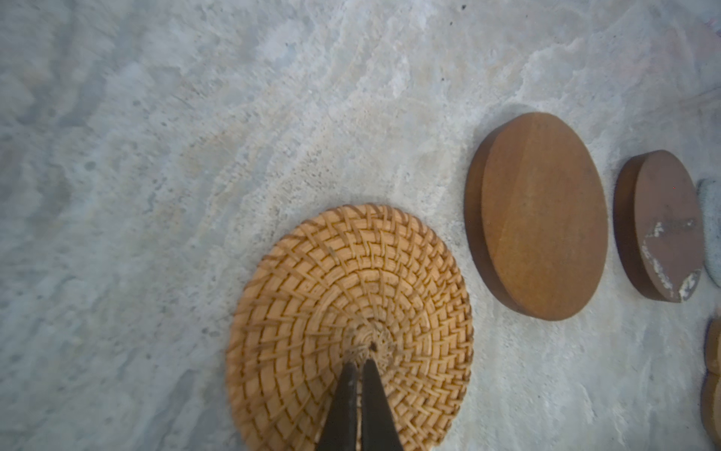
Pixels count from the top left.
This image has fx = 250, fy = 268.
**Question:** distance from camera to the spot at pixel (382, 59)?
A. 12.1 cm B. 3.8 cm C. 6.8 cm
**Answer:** A

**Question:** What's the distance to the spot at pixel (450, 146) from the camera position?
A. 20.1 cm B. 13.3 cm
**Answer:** B

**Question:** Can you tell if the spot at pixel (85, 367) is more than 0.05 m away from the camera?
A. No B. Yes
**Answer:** B

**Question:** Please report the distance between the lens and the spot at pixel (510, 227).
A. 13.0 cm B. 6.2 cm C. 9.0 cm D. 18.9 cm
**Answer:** A

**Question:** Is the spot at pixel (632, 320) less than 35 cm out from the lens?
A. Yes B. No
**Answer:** A

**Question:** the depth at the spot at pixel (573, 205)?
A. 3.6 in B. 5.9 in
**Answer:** B

